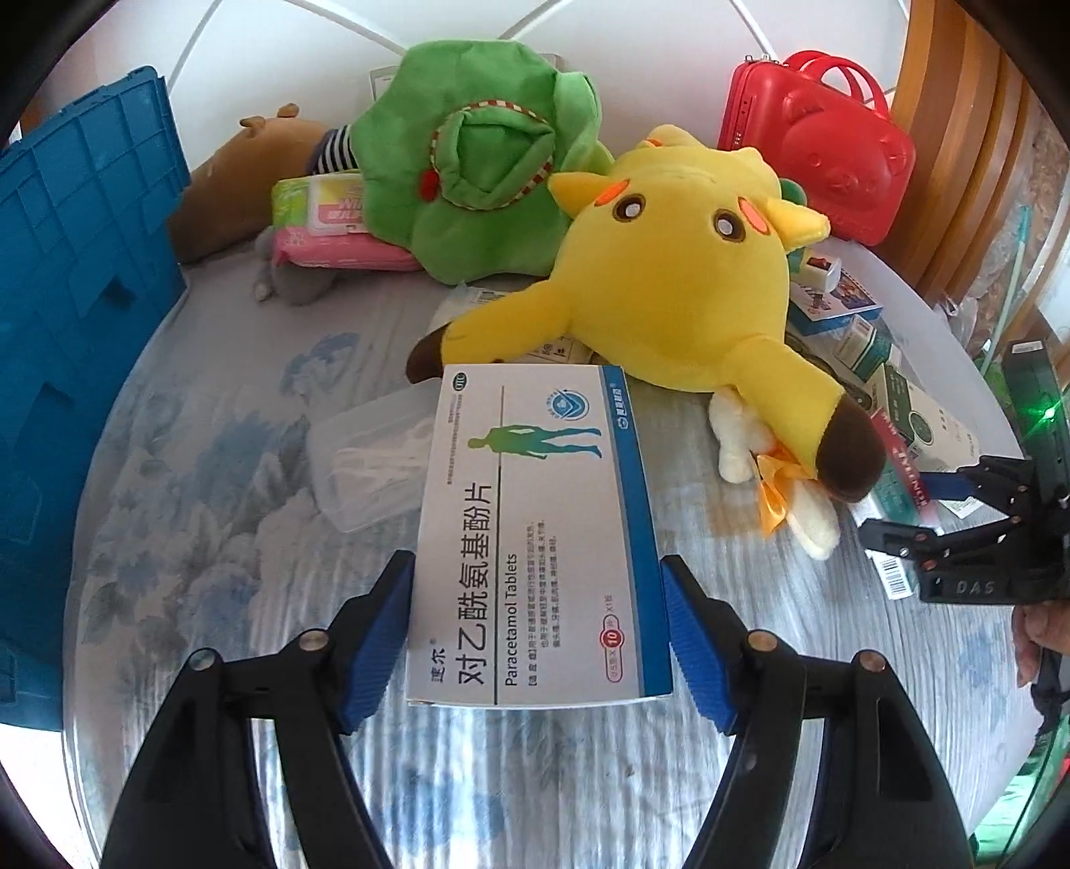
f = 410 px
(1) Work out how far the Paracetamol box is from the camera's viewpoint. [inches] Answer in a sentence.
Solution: The camera sees the Paracetamol box at a depth of 5.3 inches.
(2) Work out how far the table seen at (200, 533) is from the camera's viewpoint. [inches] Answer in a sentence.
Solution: The camera sees the table at a depth of 7.9 inches.
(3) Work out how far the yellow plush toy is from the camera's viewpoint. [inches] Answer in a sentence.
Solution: The camera sees the yellow plush toy at a depth of 7.2 inches.
